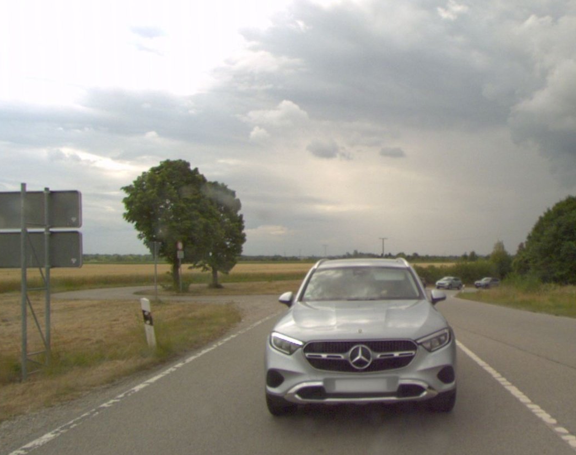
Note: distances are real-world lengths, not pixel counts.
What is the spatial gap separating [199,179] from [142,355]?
26.4 meters

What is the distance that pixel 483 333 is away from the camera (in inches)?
448

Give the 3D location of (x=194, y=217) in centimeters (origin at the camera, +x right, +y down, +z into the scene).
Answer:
(-530, -52, 3303)

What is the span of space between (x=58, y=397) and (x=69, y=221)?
115 inches

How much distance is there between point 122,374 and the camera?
829 cm

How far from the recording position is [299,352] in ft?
14.7

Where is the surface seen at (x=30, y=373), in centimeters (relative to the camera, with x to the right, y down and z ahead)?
(-401, 242, 907)

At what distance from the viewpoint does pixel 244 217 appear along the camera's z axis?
41777 millimetres

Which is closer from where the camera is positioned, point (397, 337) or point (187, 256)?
point (397, 337)

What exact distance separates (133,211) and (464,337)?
25.2 m

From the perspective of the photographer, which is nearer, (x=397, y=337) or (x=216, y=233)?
(x=397, y=337)

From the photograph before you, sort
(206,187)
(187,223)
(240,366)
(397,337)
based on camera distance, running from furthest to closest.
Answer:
(206,187) → (187,223) → (240,366) → (397,337)

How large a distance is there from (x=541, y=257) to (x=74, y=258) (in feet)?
108

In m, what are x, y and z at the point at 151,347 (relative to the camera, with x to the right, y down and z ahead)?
(-2.20, 2.08, 9.10)

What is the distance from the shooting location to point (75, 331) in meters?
14.9

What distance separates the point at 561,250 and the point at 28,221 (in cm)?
3136

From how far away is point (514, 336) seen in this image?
10.8 m

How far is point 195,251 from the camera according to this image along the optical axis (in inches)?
1297

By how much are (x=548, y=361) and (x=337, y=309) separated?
14.1ft

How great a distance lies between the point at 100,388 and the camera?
7.41 meters

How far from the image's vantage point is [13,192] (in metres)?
8.47

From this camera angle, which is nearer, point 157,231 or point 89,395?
point 89,395

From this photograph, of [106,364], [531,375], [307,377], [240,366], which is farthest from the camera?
[106,364]
